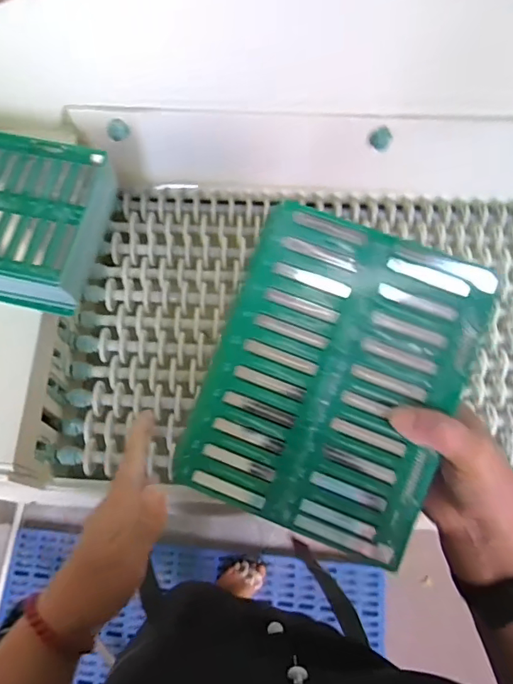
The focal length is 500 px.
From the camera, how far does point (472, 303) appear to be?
13.62 inches

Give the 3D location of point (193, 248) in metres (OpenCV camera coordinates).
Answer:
(-0.085, -0.122, 0.663)

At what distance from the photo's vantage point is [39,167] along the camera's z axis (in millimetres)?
499

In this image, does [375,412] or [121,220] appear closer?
[375,412]

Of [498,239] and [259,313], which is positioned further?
[498,239]

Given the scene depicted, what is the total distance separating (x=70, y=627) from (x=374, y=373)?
0.25 metres

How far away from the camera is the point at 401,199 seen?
28.07 inches

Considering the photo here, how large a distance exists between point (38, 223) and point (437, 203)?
518 mm

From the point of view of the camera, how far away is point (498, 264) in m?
0.68

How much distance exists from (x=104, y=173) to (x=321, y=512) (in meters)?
0.39

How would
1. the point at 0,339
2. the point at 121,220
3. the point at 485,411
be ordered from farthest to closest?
1. the point at 121,220
2. the point at 485,411
3. the point at 0,339

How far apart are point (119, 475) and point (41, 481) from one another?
0.753 feet

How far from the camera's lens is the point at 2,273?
17.96 inches

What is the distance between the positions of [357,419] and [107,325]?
1.276 ft

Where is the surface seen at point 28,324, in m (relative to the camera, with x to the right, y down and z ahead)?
(-0.232, -0.018, 0.493)

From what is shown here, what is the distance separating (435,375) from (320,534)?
128 mm

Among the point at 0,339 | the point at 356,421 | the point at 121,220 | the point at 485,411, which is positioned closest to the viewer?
the point at 356,421

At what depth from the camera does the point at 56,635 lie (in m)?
0.28

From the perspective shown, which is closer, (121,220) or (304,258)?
(304,258)

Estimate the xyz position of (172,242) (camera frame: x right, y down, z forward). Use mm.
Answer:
(-113, -131, 664)

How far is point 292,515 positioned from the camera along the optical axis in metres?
0.33

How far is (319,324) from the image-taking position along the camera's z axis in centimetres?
34.8

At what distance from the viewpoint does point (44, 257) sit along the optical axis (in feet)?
1.54
